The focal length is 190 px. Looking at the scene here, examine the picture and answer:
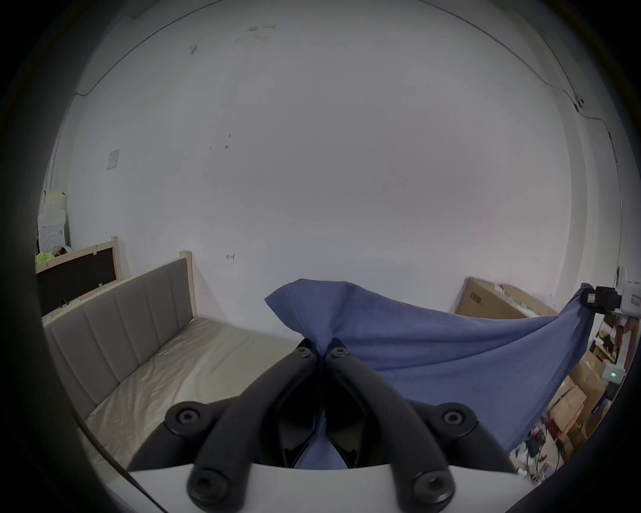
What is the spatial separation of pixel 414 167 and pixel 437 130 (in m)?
0.260

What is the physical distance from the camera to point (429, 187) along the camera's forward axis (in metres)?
0.737

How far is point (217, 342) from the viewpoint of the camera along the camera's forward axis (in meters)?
0.796

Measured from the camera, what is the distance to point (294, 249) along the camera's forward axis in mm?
850

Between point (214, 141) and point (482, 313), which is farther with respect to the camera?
point (214, 141)

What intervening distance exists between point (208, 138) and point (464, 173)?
4.281 ft

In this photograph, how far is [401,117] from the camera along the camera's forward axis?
66.6cm

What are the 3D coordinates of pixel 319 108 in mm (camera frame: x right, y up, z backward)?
(-7, 674, -685)

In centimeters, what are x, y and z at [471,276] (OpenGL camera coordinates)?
(82.2, -10.6, -81.8)

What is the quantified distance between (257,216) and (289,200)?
0.552 ft

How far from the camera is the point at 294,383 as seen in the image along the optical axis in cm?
6.8

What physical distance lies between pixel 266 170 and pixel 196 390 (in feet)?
3.156

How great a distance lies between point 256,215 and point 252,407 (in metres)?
0.859

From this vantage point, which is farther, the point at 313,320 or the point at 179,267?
the point at 179,267

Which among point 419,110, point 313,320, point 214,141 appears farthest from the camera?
point 214,141

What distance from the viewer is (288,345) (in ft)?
2.917

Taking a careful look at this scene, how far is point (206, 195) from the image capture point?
814 mm

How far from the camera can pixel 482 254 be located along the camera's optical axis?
784 millimetres

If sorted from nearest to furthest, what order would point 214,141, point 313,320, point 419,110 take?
point 313,320 → point 419,110 → point 214,141

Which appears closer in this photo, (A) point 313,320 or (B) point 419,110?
(A) point 313,320

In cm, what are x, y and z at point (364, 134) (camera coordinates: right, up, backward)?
(19.0, 53.6, -70.5)

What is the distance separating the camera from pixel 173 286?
2.445 feet

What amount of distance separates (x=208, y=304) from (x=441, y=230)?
1.304 metres
